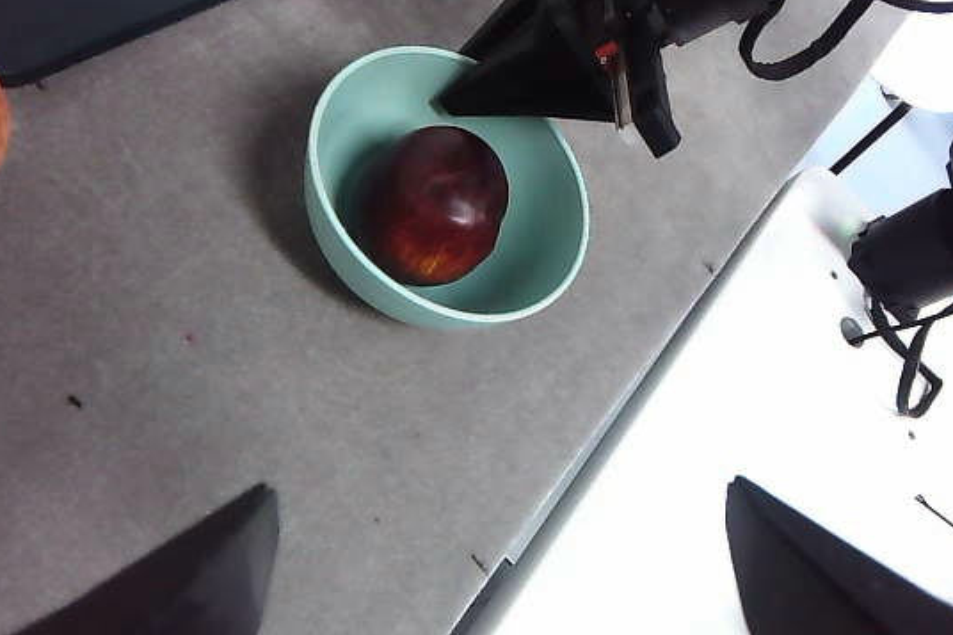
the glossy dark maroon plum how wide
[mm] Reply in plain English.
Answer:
Maybe 58 mm.
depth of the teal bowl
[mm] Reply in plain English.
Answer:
It's 338 mm away.
